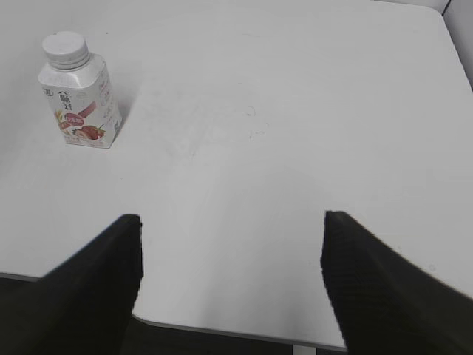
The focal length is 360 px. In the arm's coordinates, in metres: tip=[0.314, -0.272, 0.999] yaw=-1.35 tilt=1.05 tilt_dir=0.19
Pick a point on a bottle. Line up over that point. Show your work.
Bottle: pixel (80, 100)
Going straight down, the gripper lands: below the picture
Error right in the picture ≈ -0.144 m
Error up in the picture ≈ 0.225 m
Picture right, in the arm's axes = (cos(yaw), sin(yaw)) = (cos(-1.35), sin(-1.35)) = (0.219, -0.976)
Picture up, in the arm's axes = (-sin(yaw), cos(yaw)) = (0.976, 0.219)
Move = error right * picture right + error up * picture up = -0.144 * (0.219, -0.976) + 0.225 * (0.976, 0.219) = (0.188, 0.190) m
Goal = tip + move = (0.314, -0.272) + (0.188, 0.190) = (0.502, -0.082) m
Length of the move = sqrt(0.188^2 + 0.190^2) = 0.267 m
Lined up before the move (within 0.02 m)? 0.267 >= 0.02, so no
